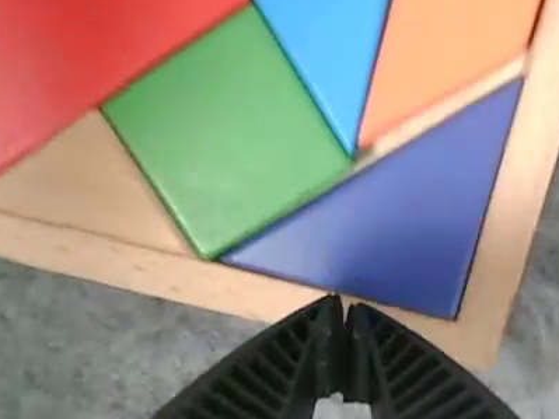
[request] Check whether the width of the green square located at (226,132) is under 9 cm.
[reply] yes
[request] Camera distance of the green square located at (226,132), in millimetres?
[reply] 130
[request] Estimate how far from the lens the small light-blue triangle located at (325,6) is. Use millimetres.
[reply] 123
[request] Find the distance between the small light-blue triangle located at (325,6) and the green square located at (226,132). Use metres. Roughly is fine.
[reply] 0.03
